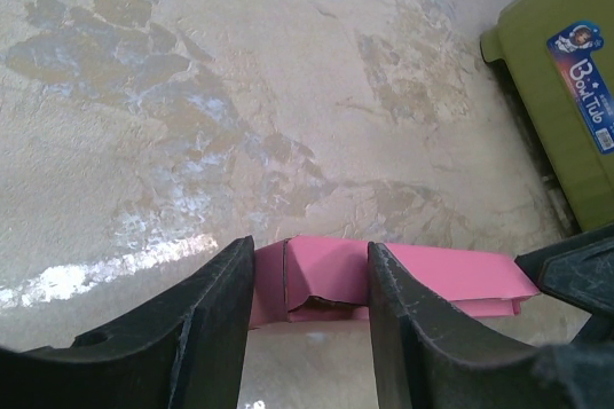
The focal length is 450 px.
Query: Measure how far the blue sticker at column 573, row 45 is from the gripper's fingertips. I need it in m.
Result: 0.37
